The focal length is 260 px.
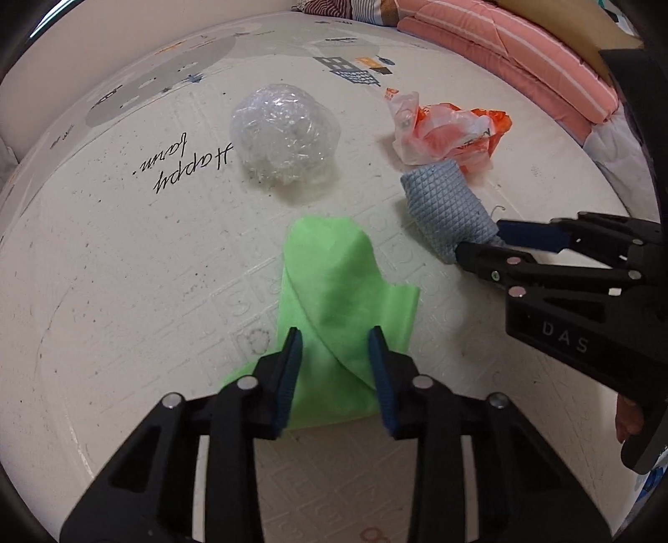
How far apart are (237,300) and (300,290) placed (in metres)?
0.037

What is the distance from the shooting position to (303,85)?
22.4 centimetres

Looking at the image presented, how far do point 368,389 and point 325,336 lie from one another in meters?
0.034

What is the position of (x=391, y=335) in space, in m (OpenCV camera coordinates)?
(0.029, 0.033, 0.125)

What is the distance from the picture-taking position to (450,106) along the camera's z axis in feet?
0.515

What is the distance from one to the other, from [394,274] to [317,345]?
0.060 m

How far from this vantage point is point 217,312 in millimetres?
131

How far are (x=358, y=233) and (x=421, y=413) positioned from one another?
0.317 feet

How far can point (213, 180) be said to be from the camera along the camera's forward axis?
0.556 feet

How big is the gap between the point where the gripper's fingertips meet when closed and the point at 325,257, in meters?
0.042

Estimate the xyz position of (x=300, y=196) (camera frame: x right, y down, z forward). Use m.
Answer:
(-0.023, -0.050, 0.165)

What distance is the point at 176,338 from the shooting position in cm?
12.3

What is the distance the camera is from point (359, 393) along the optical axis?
0.372 feet

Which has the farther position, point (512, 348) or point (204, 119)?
point (204, 119)

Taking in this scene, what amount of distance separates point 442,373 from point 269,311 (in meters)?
0.100

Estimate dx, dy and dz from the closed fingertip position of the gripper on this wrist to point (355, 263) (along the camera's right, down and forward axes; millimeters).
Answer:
(11, -38, 2)

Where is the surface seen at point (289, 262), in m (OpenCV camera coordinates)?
(-0.025, -0.005, 0.140)

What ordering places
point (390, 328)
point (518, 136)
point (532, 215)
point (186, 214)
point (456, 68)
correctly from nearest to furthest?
point (390, 328) → point (186, 214) → point (532, 215) → point (518, 136) → point (456, 68)

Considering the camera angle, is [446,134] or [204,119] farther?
[204,119]

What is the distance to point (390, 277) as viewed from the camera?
144mm

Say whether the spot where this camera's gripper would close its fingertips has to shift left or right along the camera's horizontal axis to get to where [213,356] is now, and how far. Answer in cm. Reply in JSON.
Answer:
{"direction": "left", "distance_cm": 6.5}

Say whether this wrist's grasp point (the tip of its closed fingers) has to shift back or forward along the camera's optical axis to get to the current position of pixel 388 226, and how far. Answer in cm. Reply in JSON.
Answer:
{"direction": "forward", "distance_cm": 2.8}

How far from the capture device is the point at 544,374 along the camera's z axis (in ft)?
0.394

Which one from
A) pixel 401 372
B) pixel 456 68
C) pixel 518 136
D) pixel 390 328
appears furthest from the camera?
pixel 456 68

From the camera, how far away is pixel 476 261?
124 mm

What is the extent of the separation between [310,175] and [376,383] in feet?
0.465

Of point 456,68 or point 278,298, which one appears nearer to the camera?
point 278,298
